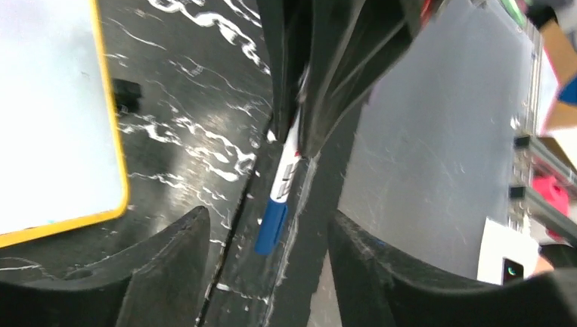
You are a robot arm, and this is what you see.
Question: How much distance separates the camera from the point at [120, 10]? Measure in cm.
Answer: 30.4 cm

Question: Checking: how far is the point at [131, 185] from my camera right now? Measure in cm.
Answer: 28.7 cm

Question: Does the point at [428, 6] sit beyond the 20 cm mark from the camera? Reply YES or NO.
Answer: NO

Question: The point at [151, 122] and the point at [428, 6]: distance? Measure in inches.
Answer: 9.8 in

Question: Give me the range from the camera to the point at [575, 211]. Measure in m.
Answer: 0.764 m

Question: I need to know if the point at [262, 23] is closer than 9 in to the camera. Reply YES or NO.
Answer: YES

